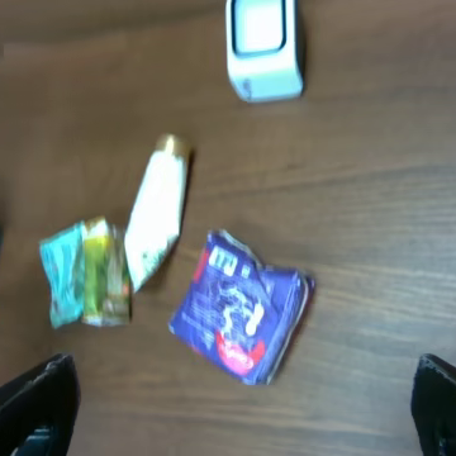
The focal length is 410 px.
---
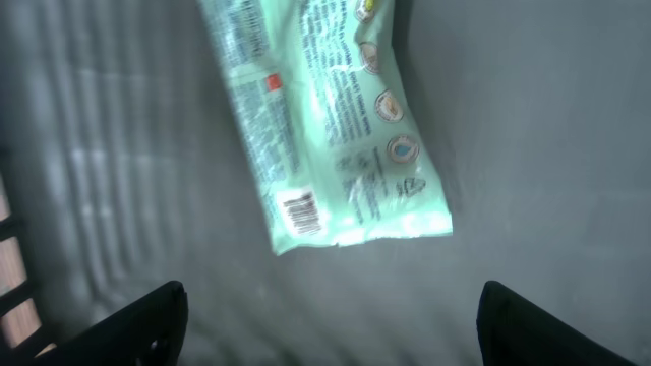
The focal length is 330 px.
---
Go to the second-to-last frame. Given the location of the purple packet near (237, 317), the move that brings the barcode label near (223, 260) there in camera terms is 0.016 meters to the right, 0.056 meters down and 0.029 meters back.
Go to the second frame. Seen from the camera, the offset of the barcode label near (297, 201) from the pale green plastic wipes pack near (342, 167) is 0.019 meters to the left, 0.015 meters down and 0.007 meters forward.
